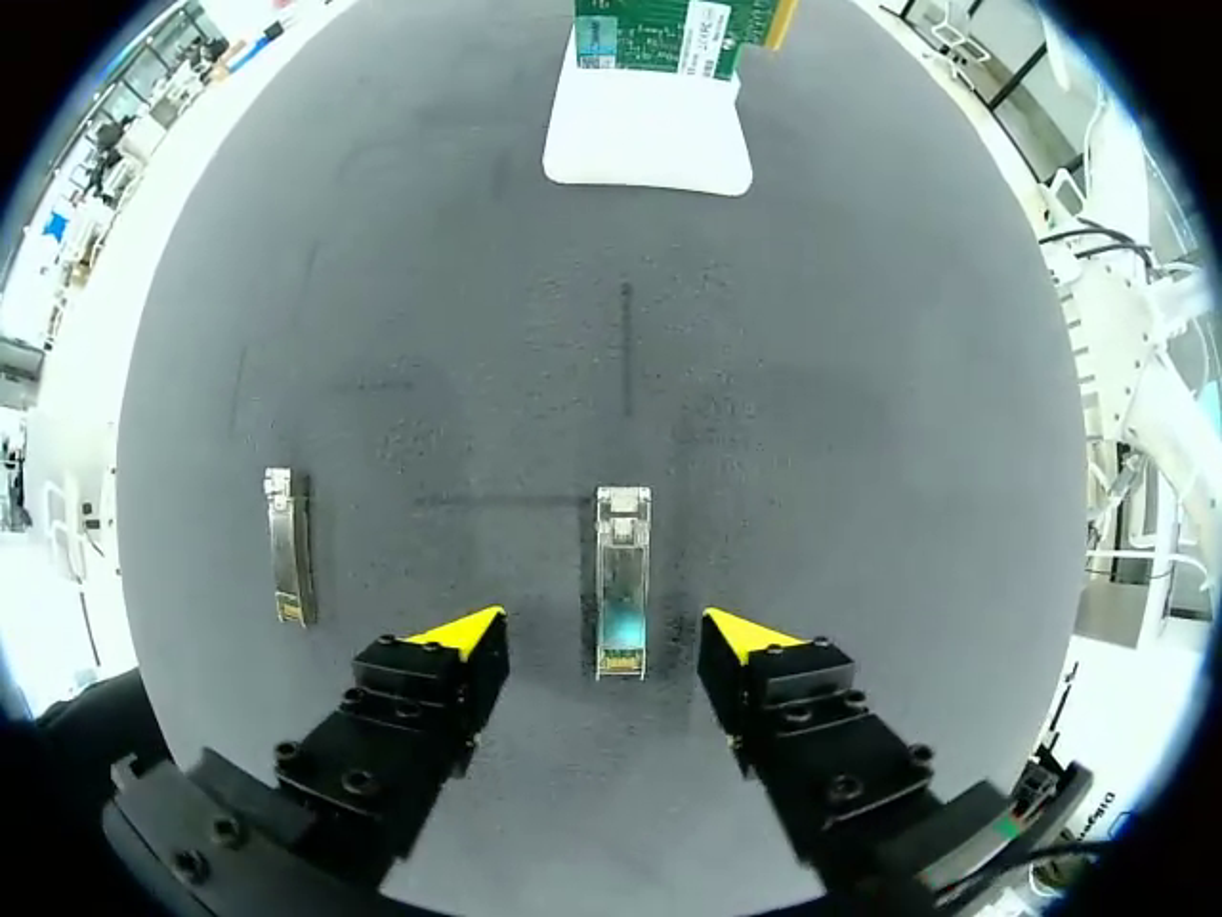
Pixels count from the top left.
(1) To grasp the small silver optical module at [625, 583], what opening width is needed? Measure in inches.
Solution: approximately 0.6 inches
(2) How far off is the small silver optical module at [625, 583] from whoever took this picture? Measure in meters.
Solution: approximately 0.112 meters
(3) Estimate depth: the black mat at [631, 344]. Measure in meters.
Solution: approximately 0.119 meters
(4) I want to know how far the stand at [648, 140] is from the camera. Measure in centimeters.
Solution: approximately 12.0 centimeters
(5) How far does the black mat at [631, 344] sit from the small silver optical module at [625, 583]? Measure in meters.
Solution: approximately 0.071 meters
